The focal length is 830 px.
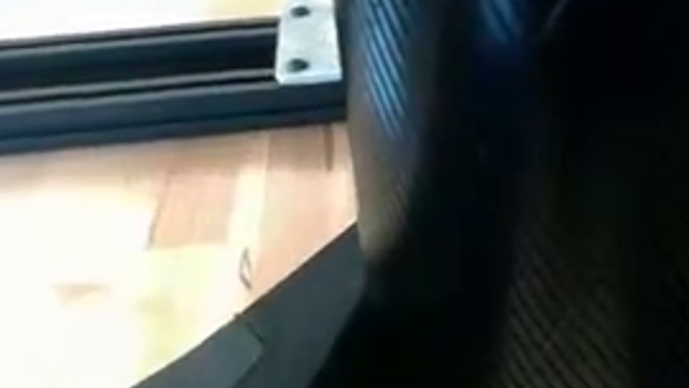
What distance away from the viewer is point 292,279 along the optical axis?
8.6cm

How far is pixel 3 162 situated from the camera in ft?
1.208

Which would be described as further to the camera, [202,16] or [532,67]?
[202,16]

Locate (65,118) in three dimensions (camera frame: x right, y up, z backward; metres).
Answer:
(-0.116, 0.033, -0.364)

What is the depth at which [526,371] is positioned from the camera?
73mm

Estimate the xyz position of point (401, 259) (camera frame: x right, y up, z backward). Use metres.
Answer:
(0.005, -0.006, -0.076)

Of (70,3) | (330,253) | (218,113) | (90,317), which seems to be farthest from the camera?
(70,3)

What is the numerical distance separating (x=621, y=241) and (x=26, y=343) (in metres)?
0.261

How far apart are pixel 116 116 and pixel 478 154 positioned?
318 millimetres

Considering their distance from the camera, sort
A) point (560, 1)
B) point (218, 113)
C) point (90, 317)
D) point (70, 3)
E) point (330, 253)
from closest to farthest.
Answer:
1. point (560, 1)
2. point (330, 253)
3. point (90, 317)
4. point (218, 113)
5. point (70, 3)

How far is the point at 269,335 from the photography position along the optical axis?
0.243ft

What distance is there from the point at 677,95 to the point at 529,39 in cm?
1.2

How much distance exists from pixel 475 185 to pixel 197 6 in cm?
38.4

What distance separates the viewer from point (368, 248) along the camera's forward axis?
0.081 m

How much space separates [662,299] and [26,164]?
33.6 cm

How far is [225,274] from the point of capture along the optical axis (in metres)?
0.303

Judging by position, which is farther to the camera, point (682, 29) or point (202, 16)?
point (202, 16)

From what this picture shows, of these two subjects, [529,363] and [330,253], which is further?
[330,253]

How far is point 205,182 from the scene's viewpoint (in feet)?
1.122

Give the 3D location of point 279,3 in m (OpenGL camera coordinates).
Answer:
(-0.032, 0.097, -0.422)

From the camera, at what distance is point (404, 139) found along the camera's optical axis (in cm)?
6.8

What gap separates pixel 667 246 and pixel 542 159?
0.045ft

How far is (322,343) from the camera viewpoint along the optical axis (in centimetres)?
7.3
